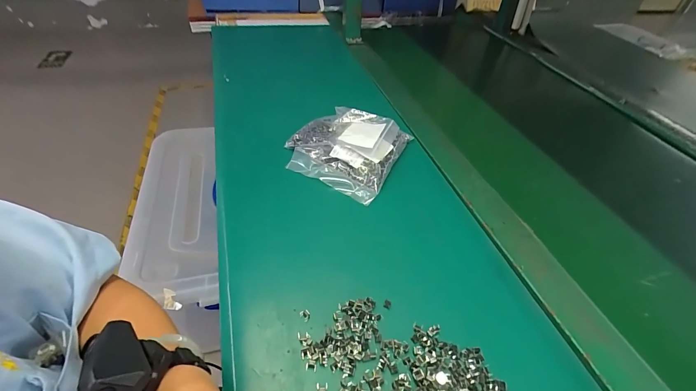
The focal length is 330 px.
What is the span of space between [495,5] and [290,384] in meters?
1.186

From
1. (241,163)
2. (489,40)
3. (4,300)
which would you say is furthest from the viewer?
(241,163)

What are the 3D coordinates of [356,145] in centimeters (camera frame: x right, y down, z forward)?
(1.1, -6.6, 44.1)

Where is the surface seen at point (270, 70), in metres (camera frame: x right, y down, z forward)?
(-0.230, -0.372, 0.983)

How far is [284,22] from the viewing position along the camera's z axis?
0.855 metres

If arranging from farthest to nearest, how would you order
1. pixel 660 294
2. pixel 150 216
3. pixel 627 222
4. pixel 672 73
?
pixel 672 73 > pixel 150 216 > pixel 627 222 > pixel 660 294

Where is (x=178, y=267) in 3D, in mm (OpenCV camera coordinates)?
(-376, 160, 732)

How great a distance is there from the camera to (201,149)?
3.387 ft

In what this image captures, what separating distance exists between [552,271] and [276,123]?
1025 millimetres

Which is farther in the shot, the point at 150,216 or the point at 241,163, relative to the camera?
the point at 241,163

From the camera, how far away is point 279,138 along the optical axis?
1.259 m

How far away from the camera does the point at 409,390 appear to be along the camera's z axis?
0.262 m

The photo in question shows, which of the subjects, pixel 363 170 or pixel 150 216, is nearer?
pixel 363 170

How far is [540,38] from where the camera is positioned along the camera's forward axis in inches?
36.44

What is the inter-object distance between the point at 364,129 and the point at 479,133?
86.4 cm

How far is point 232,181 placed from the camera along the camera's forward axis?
135.2 centimetres

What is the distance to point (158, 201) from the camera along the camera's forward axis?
894 mm

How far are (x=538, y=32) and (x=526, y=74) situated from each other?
0.137 metres

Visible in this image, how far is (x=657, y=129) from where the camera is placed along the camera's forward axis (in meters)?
0.593

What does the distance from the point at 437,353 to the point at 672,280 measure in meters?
0.297

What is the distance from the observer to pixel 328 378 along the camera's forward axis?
266 millimetres

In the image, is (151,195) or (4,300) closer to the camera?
(4,300)

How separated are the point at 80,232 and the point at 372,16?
3.034 feet
